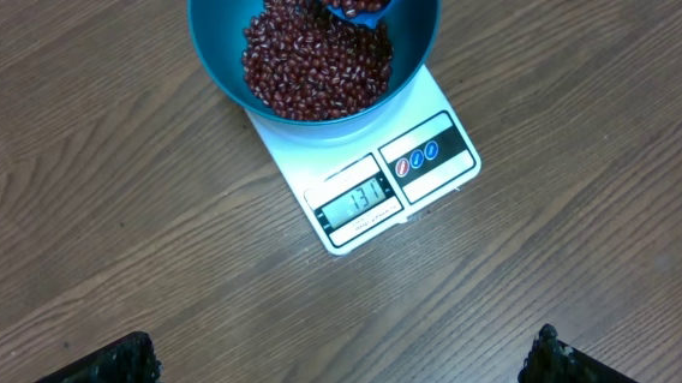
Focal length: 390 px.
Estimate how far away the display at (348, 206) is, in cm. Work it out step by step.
Real span: about 5.2 cm
Edge pixels: (328, 218), (380, 187)
Span in pixels = sqrt((380 - 328)^2 + (218 - 187)^2) = 61 px
Distance from the camera = focal length * real span / span in pixels = 390 * 5.2 / 61 = 33.2 cm
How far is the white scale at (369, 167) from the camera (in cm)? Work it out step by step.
Real span: about 15.2 cm
Edge pixels: (291, 187), (445, 98)
Span in pixels = sqrt((445 - 291)^2 + (187 - 98)^2) = 178 px
Distance from the camera = focal length * real span / span in pixels = 390 * 15.2 / 178 = 33.3 cm
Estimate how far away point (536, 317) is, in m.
0.340
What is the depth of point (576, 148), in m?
0.350
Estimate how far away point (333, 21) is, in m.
0.308
